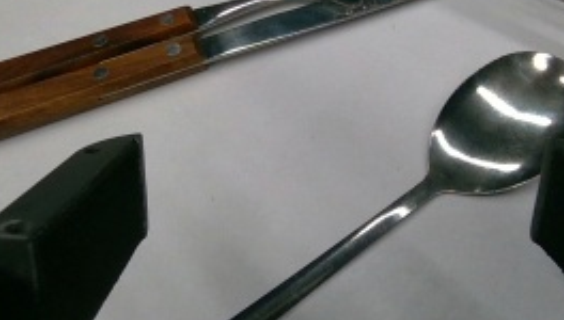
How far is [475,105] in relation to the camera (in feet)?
0.446

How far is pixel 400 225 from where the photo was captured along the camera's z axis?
0.133 m

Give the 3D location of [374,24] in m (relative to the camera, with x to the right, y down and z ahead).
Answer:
(0.036, -0.053, 0.176)

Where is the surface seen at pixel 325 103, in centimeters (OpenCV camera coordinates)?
(1.5, -2.0, 15.9)

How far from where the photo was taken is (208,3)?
19.5 centimetres

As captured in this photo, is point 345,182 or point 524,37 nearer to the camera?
point 345,182

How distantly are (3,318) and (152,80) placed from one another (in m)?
0.120

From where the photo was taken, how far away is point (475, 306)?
120 millimetres

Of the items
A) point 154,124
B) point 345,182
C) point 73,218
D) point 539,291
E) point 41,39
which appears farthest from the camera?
point 41,39

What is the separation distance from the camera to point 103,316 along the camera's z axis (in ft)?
0.424

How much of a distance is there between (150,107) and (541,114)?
12.7cm

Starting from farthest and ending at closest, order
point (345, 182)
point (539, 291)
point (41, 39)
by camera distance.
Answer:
point (41, 39) > point (345, 182) > point (539, 291)

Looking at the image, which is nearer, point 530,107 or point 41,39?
point 530,107

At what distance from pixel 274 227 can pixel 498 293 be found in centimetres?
6.2

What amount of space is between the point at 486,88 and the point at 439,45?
0.038 meters

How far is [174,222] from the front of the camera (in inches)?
5.59

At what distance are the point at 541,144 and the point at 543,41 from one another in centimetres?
5.5

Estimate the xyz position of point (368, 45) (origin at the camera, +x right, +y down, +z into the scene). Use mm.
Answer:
(33, -43, 171)

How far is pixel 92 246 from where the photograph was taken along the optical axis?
0.069 meters

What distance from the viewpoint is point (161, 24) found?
0.578 ft

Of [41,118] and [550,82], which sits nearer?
[550,82]

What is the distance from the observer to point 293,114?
0.158 m
